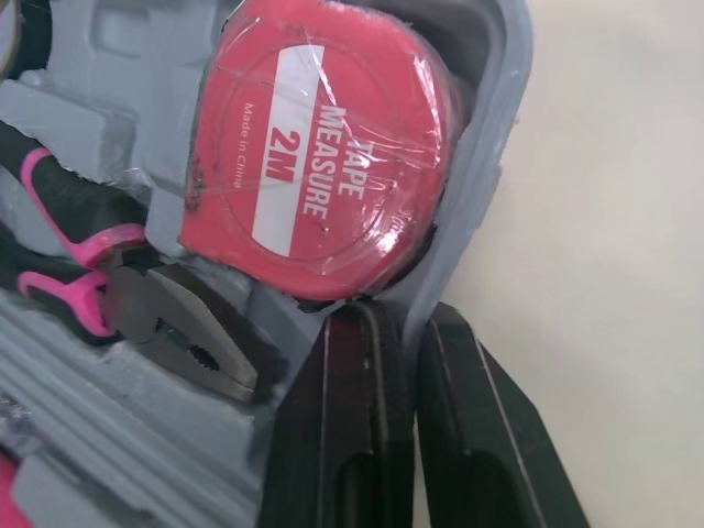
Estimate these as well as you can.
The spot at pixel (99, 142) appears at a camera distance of 12.5 centimetres.
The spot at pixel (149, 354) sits 12.0 centimetres from the camera.
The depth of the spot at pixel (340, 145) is 8.1 centimetres.
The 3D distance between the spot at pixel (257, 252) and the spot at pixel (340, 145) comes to 2.8 centimetres.
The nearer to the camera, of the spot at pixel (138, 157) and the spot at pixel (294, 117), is the spot at pixel (294, 117).
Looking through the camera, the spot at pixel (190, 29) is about 11.0 centimetres away.
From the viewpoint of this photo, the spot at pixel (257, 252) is 9.1 centimetres away.
